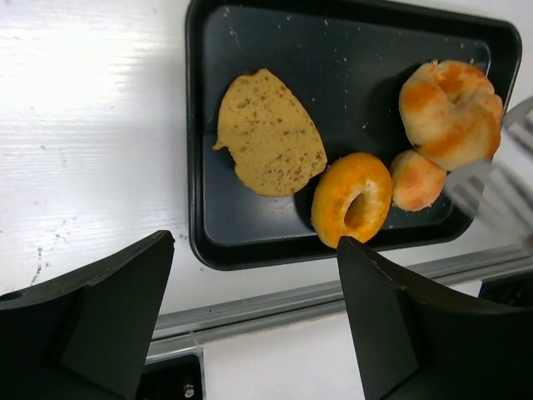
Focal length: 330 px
(1) Is the bread slice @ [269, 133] narrow enough relative to a 100 mm gripper opening? (yes/no)
Solution: Yes
(2) In the photo, does the small round bun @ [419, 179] lie right or left of the bread slice?
Solution: Right
(3) In the frame, which way do you look from the black tray @ [345, 56] to find the bread slice: down or up?
Solution: Down
(4) As seen in the frame, should the black tray @ [345, 56] be carried up or down to reach the small round bun?
Solution: Down
